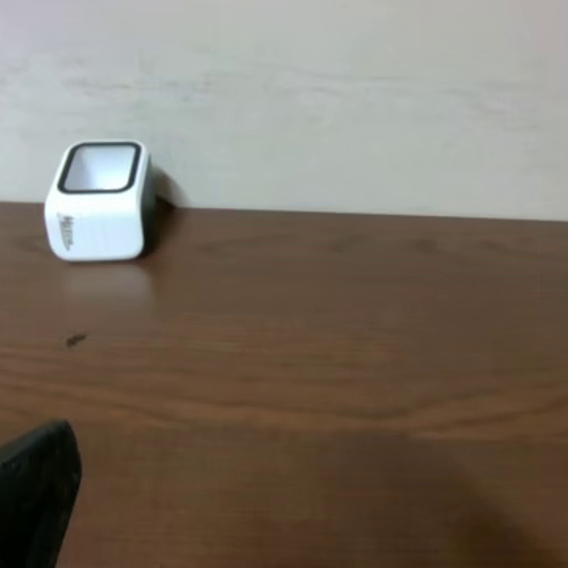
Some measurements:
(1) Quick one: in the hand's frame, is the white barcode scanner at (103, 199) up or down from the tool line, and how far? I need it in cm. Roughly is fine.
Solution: 6 cm down.
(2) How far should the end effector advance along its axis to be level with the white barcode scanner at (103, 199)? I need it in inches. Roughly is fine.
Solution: 15 in.
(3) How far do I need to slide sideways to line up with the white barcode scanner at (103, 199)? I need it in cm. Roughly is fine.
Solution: 21 cm to the left.
